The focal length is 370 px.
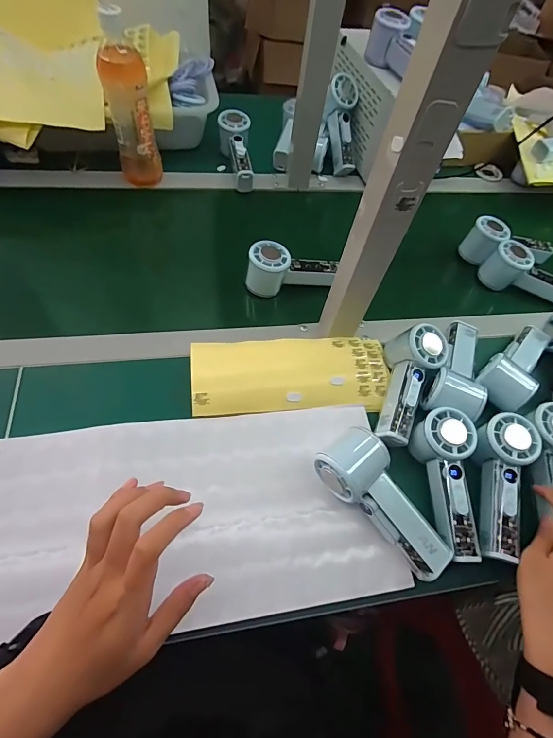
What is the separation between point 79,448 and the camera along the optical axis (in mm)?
384

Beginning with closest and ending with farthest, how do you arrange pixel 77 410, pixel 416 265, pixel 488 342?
pixel 77 410
pixel 488 342
pixel 416 265

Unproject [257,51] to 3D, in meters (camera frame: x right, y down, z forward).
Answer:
(-0.097, -1.609, 1.900)

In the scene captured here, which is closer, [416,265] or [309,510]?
[309,510]

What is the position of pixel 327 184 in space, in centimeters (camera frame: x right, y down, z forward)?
(9.3, -33.5, 68.2)

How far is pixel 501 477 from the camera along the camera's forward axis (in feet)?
1.318

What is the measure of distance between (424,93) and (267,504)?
371 millimetres

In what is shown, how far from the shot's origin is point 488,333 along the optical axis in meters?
0.564

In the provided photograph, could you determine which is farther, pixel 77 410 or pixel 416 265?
pixel 416 265

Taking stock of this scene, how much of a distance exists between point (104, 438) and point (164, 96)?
0.550 metres

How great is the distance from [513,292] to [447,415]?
322 mm

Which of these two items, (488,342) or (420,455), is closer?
(420,455)

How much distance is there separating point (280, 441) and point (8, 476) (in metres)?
0.273

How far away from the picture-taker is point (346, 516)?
387 mm

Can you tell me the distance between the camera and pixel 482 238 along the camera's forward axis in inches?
23.66

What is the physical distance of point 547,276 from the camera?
58.9cm

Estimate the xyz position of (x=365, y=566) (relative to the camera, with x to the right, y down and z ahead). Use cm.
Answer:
(8.8, 19.6, 37.2)

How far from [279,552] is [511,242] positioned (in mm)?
561

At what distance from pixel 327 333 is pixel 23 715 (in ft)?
1.411

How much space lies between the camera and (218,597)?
0.343 m

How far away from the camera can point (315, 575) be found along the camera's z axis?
0.365 meters

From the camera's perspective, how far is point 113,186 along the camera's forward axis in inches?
26.59

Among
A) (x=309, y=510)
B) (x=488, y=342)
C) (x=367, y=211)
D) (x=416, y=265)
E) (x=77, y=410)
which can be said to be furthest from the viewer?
(x=416, y=265)
